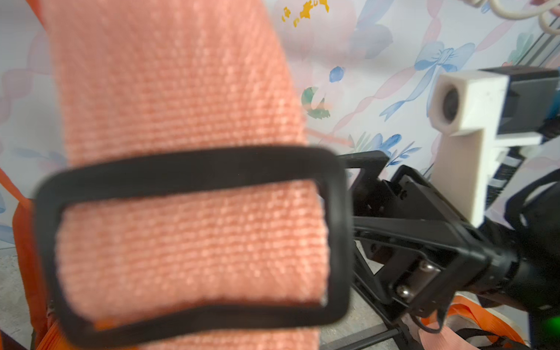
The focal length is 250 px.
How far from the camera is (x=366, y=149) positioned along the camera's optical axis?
62.8 centimetres

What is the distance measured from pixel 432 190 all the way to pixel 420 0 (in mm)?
378

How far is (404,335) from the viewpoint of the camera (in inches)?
18.87

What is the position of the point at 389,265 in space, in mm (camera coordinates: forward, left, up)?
(157, -66, -53)

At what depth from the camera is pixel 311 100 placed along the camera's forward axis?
18.50 inches

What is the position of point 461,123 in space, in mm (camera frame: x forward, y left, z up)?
(153, -102, 27)

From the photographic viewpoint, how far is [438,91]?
17.4 centimetres

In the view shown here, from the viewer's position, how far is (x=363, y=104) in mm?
530

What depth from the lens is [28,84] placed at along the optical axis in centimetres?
27.2

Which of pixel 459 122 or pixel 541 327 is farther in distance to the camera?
pixel 541 327

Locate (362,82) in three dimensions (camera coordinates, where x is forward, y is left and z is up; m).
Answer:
(0.494, -0.153, 0.162)

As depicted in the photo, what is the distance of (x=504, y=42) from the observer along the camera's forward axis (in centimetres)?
57.0

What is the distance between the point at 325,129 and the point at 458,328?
0.475m

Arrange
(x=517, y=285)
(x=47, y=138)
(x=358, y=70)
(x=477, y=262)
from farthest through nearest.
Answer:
(x=358, y=70), (x=47, y=138), (x=517, y=285), (x=477, y=262)

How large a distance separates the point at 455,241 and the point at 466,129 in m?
0.060

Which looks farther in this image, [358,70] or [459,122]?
[358,70]

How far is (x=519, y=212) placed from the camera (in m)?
0.193

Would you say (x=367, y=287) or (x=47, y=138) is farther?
(x=47, y=138)

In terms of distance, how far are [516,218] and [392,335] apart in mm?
384

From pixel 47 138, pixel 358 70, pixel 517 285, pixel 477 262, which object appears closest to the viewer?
pixel 477 262

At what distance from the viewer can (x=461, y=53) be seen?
21.53 inches

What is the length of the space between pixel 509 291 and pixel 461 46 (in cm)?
50.5

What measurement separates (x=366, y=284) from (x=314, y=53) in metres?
0.354
